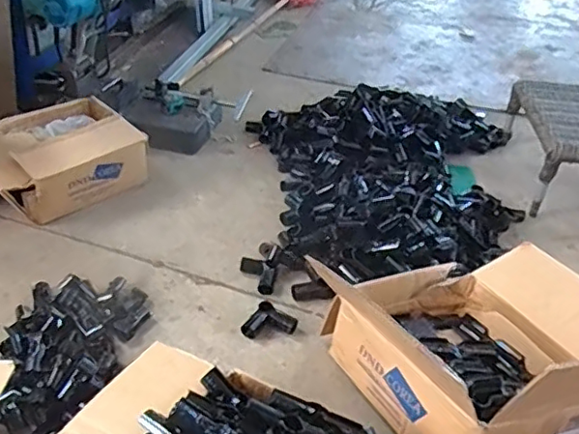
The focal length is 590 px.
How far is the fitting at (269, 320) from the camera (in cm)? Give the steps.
Endpoints: (240, 326), (297, 326)
True size ≈ 11.0 cm
Size in the image = 297 - 240 = 57 px
Distance from the camera = focal length * true size / size in the image = 590 * 11.0 / 57 = 113.9 cm
